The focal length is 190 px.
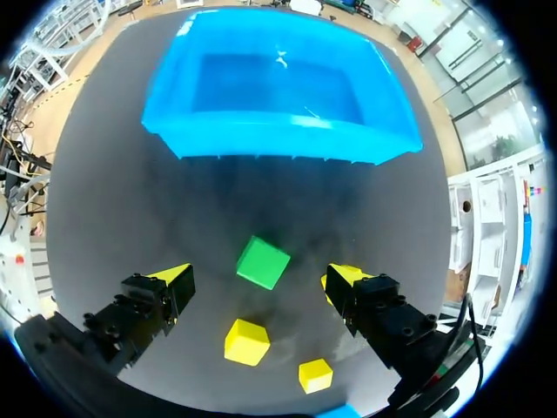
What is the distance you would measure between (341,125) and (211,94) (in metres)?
0.143

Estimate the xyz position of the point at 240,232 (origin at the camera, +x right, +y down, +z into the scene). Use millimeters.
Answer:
(-23, 25, 154)

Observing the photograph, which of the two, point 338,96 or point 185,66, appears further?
point 338,96

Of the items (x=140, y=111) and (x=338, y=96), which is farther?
(x=338, y=96)

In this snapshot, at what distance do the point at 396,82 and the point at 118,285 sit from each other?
0.363 meters

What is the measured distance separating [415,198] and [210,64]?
0.313m

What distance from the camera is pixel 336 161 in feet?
0.571

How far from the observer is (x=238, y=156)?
162 millimetres

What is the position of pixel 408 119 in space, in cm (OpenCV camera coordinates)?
(13.6, -8.1, 12.5)

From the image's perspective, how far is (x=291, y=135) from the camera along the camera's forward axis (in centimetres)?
12.0

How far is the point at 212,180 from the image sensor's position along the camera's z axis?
0.513 ft

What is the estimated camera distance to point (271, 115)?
99mm

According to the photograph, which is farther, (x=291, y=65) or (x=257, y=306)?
(x=291, y=65)

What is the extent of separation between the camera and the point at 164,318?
0.197 feet

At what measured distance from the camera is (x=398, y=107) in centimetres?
13.4

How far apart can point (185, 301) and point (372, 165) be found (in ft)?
0.697

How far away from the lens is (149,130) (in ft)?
0.293

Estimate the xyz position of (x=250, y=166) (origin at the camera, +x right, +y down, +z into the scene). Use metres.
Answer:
(-0.016, -0.033, 0.162)

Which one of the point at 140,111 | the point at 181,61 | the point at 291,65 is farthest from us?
the point at 291,65

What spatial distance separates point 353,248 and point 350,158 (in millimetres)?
91

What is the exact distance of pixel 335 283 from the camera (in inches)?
3.52

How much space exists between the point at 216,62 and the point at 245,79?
5.3cm

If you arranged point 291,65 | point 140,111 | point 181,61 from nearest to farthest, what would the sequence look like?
point 181,61 → point 140,111 → point 291,65
